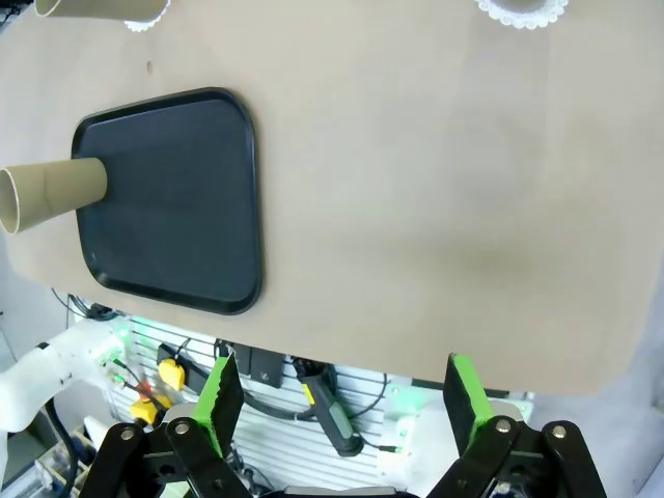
[request] the point at (99, 317) further from lens than the table at (415, 187)
[reply] Yes.
[request] Do you think the point at (321, 378) or the tray at (171, 198) is closer to the camera?
[reply] The tray at (171, 198).
[request] The table at (415, 187) is how far from the tray at (171, 198) (cm)?
[reply] 28.9cm.
[request] If I'm looking through this camera, how far away is the point at (78, 392) (cm)?
[reply] 245.6cm.
